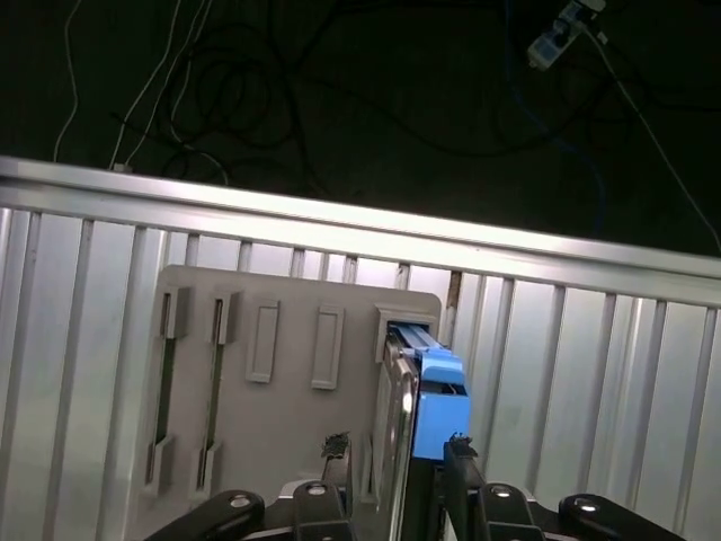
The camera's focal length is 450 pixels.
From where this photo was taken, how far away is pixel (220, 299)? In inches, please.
11.9 inches
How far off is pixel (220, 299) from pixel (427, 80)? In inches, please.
40.5 inches
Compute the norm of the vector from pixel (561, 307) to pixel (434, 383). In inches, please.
7.9 inches
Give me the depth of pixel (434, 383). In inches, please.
7.0 inches
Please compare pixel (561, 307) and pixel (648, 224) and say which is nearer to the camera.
pixel (561, 307)
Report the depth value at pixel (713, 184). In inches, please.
46.2 inches
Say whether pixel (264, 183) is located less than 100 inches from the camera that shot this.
yep
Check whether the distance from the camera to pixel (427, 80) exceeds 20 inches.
yep
